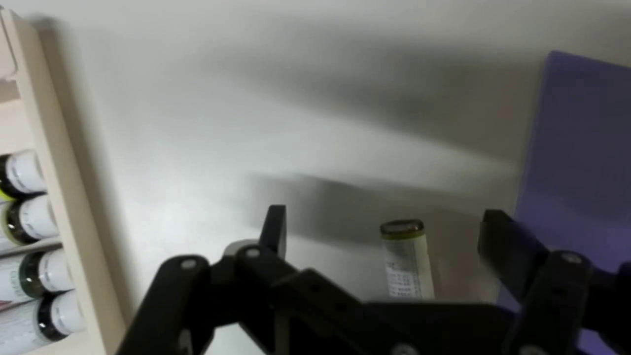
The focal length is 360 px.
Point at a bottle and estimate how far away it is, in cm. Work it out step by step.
Pixel: (407, 268)
Edges: (384, 263), (429, 257)
Apparent size = √((429 - 384)² + (263 - 257)²) = 45 px
Actual size ≈ 2.4 cm
Depth = focal length · actual size / apparent size = 360 · 2.4 / 45 = 19.2 cm
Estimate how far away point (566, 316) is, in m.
0.083
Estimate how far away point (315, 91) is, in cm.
21.0
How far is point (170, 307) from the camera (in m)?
0.089
